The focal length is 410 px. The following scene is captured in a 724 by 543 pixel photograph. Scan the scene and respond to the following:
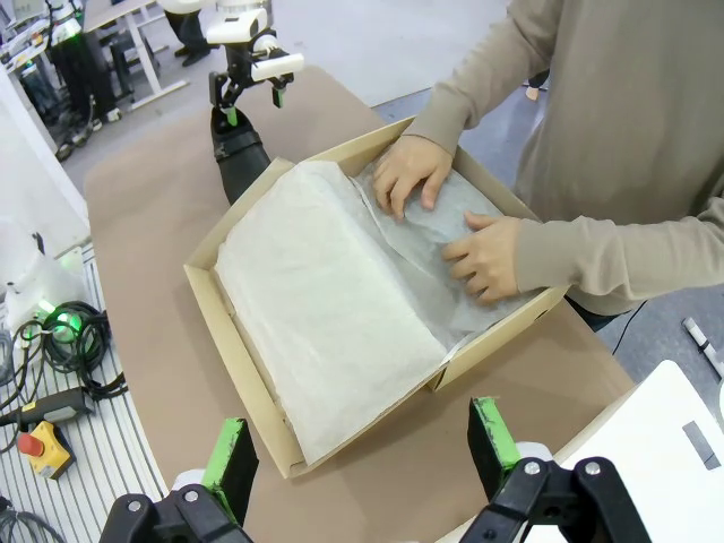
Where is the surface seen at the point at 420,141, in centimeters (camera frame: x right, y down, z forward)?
(8.1, -18.0, 49.8)

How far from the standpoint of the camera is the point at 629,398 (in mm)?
326

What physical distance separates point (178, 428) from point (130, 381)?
11.9 centimetres

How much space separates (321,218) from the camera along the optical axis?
441 mm

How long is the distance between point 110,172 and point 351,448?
0.825 metres

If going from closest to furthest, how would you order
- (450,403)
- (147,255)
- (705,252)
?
(705,252), (450,403), (147,255)

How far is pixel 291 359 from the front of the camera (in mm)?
469

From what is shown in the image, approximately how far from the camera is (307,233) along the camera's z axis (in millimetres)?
453

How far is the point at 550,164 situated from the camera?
0.511m

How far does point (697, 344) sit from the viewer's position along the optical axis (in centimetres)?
106.1

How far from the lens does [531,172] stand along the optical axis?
0.581 meters

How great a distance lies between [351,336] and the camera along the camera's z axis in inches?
16.61

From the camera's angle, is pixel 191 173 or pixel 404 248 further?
pixel 191 173

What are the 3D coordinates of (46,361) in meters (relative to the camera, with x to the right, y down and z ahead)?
(-0.586, 0.146, 0.619)

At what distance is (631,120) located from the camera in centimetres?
35.9

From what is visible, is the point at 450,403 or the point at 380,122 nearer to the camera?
the point at 450,403

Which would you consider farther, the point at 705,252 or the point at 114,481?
the point at 114,481

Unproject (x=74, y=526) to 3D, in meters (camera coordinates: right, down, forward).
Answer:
(-0.469, 0.403, 0.483)

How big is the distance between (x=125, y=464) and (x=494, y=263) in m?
0.609

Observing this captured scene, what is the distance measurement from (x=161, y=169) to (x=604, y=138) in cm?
80.5

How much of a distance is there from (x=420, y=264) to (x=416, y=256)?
0.038 feet

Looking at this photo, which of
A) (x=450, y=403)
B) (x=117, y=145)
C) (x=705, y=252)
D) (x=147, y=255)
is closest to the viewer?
(x=705, y=252)

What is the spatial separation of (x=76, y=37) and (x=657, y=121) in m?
2.687
